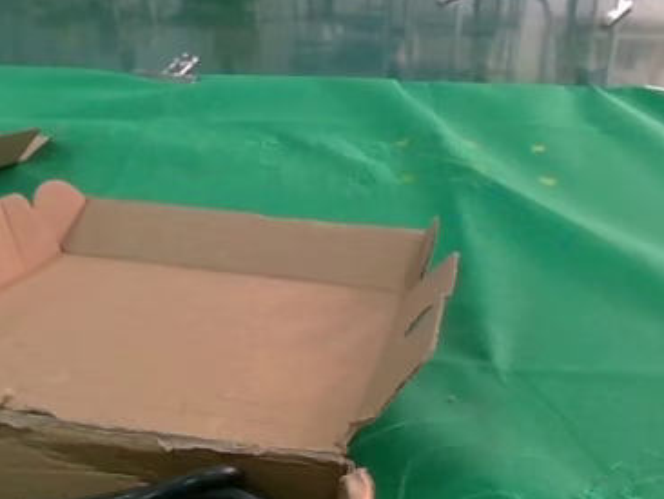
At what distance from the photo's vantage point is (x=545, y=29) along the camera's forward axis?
3.11 metres

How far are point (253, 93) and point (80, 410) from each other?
0.45m

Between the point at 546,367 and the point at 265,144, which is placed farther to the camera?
the point at 265,144

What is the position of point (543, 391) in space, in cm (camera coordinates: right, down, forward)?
(10.2, 6.8, 34.0)

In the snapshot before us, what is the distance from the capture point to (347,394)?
12.68 inches

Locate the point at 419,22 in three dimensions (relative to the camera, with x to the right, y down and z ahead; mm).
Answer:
(401, -1032, 3220)

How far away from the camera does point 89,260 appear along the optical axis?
0.45m

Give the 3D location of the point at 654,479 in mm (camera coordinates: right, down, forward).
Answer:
(135, 97, 294)

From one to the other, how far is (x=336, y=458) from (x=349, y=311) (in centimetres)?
14.1

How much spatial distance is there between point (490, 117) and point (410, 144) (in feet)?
0.31

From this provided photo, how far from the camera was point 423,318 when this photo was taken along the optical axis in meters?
0.33

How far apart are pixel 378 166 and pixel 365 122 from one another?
8.5 cm

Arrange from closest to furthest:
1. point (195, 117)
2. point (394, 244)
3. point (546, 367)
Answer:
1. point (546, 367)
2. point (394, 244)
3. point (195, 117)

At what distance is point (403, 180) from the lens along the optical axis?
0.53m

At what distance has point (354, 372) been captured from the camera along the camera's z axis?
339mm

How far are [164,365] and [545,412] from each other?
0.590 ft

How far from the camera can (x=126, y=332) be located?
1.199ft

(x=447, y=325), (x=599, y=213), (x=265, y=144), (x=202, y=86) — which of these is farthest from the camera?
(x=202, y=86)

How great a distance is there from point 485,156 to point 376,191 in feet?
0.33

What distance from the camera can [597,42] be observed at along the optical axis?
2.97 m

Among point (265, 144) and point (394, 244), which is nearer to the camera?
point (394, 244)

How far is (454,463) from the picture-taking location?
304 millimetres

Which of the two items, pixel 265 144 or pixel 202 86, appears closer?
pixel 265 144
